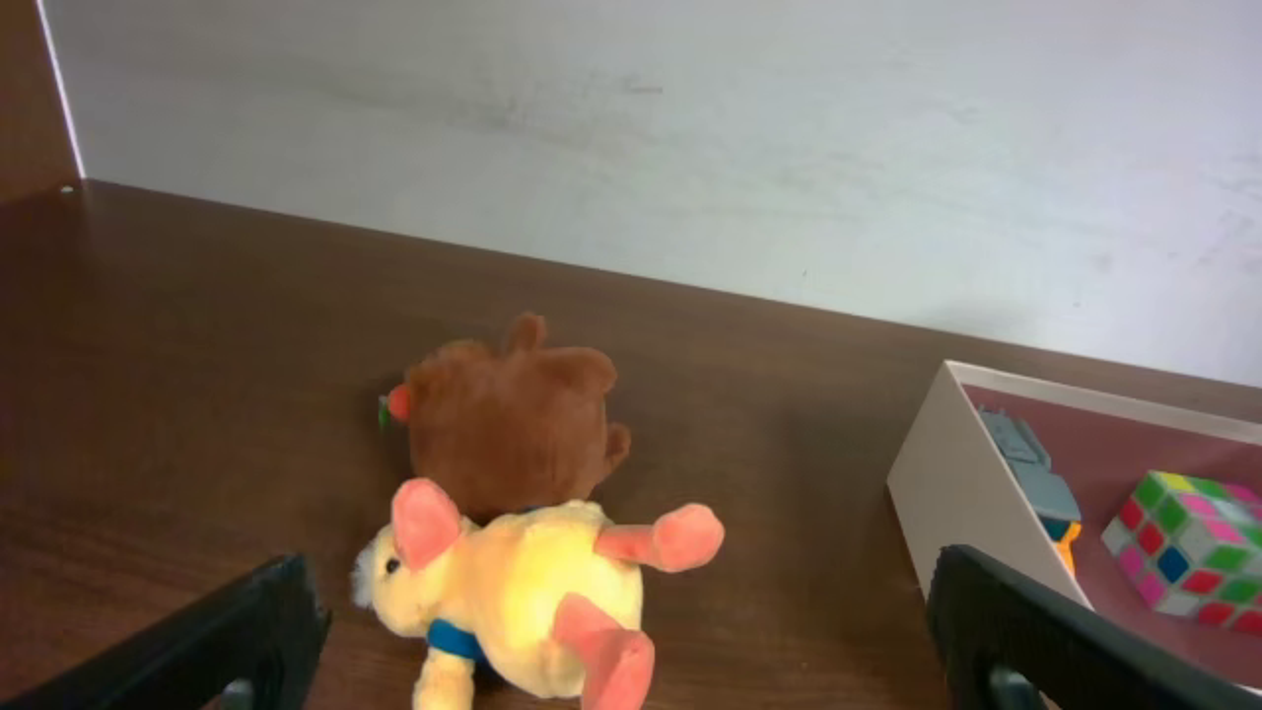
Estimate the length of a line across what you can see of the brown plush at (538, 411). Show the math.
Physical span ≈ 10.1 cm
Endpoints: (413, 459), (612, 384)
Span in pixels = √((612 - 413)² + (459 - 384)²) = 213 px
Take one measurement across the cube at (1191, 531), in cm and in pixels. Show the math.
Physical span ≈ 7.5 cm
Endpoints: (1176, 614), (1201, 480)
Span in pixels = √((1201 - 1176)² + (614 - 480)²) = 136 px
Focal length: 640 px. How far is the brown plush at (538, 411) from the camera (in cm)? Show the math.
Distance from the camera = focal length × physical span / span in pixels = 640 × 10.1 / 213 = 30.3 cm
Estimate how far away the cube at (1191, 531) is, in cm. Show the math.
Distance from the camera = focal length × physical span / span in pixels = 640 × 7.5 / 136 = 35.3 cm
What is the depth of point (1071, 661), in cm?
6.7
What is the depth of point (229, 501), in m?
0.31
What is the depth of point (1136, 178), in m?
0.55
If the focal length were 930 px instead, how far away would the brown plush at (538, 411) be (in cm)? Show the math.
Distance from the camera = focal length × physical span / span in pixels = 930 × 10.1 / 213 = 44.1 cm
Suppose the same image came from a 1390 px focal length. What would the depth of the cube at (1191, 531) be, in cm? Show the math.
Distance from the camera = focal length × physical span / span in pixels = 1390 × 7.5 / 136 = 76.7 cm
